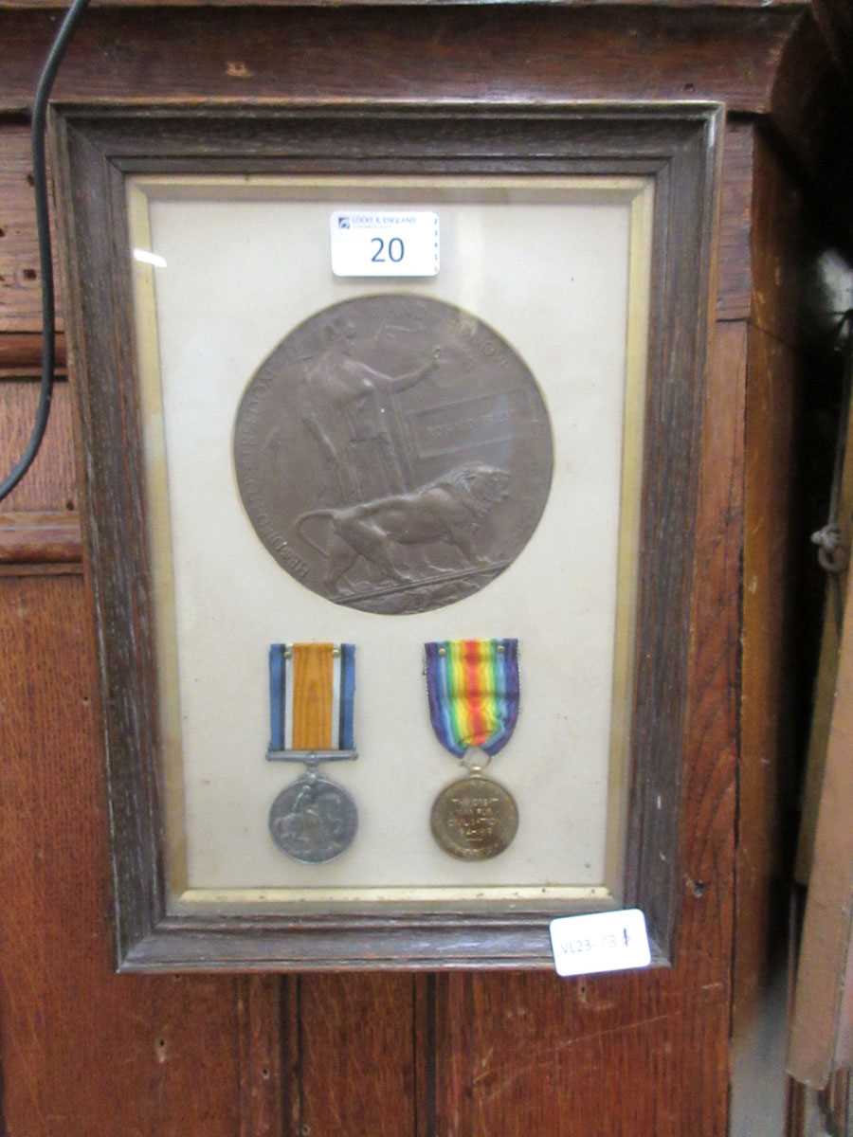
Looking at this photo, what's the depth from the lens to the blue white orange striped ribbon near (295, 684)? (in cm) 37.3cm.
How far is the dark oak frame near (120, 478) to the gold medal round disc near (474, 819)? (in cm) 19.0cm.
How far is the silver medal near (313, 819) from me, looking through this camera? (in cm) 37.8cm.
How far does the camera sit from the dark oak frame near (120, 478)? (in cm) 35.0cm.
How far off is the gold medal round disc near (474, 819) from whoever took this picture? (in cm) 38.2cm.
